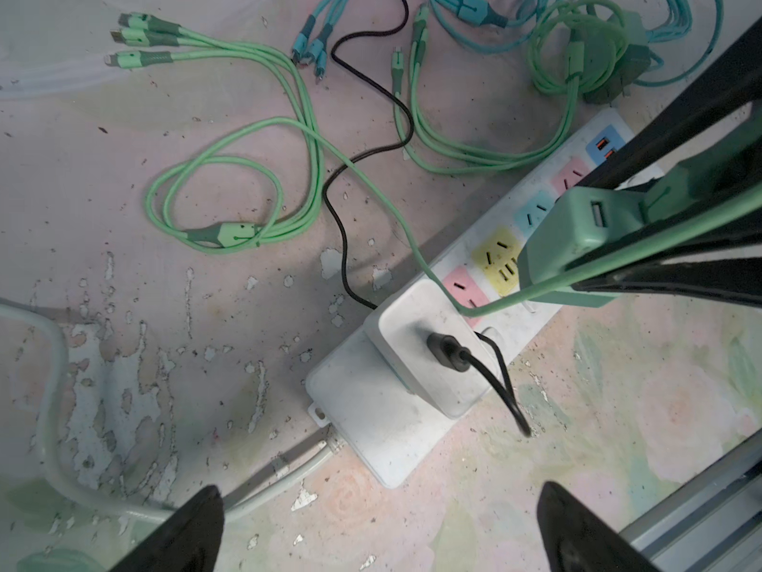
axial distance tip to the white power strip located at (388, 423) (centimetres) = 7.6
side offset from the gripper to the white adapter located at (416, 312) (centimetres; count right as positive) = 1.8
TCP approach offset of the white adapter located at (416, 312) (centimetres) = 5.9
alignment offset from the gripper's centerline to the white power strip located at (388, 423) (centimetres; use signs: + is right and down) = (0.8, 4.8)
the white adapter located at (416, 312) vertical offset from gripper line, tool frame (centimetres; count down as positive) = -2.7
